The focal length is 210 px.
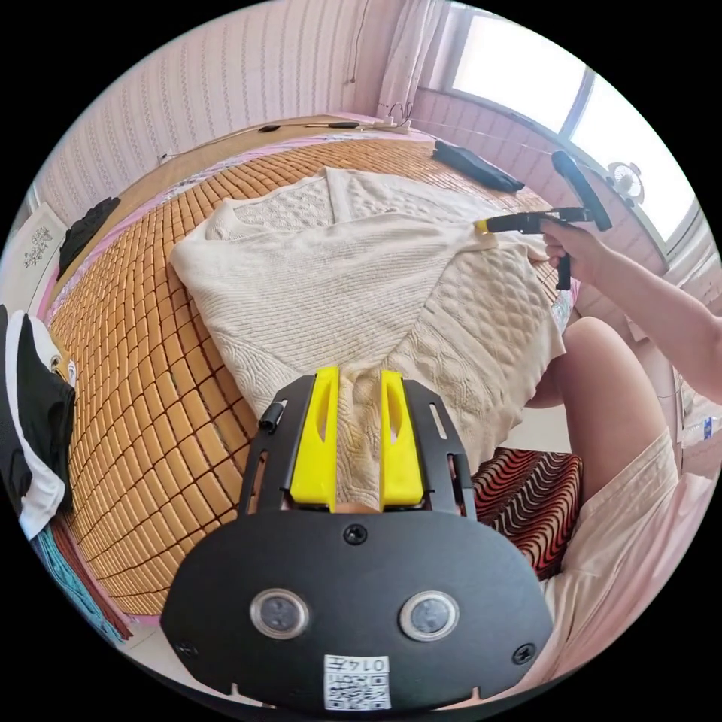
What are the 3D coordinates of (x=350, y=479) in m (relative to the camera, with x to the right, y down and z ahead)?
(-0.013, 0.100, 0.178)

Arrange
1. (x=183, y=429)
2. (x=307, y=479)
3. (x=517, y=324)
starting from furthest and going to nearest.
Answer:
(x=517, y=324) > (x=183, y=429) > (x=307, y=479)

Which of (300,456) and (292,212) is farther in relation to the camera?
(292,212)

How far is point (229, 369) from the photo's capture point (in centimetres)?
20.0

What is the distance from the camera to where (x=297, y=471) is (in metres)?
0.067

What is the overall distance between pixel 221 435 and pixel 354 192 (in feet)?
1.641

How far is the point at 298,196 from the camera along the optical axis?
1.143 ft

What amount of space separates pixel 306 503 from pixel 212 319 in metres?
0.239

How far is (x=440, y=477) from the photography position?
0.217ft

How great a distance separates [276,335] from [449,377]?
0.643 feet

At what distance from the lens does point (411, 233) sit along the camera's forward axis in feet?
1.002

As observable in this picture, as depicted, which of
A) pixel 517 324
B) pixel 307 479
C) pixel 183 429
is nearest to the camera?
pixel 307 479

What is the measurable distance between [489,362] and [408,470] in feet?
0.753

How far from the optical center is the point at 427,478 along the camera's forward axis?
0.218ft

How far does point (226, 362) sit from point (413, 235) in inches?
12.90

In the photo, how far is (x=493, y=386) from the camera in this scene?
0.770 ft

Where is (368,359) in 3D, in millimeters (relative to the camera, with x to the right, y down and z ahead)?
(4, -10, 221)

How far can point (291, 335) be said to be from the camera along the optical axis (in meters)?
0.218

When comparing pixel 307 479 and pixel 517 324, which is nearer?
pixel 307 479

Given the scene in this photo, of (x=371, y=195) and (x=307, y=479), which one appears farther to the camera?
(x=371, y=195)

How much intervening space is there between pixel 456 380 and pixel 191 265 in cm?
39.0

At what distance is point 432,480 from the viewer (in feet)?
0.215

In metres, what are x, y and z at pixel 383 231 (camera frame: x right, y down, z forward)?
(0.030, -0.223, 0.300)
